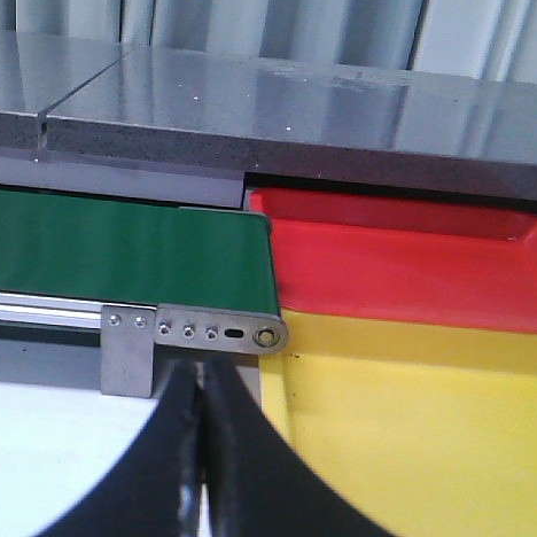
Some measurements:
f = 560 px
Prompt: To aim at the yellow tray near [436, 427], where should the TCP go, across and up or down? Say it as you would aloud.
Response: Right fifteen centimetres, down sixteen centimetres

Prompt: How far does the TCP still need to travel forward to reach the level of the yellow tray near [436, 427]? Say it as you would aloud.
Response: Twenty centimetres

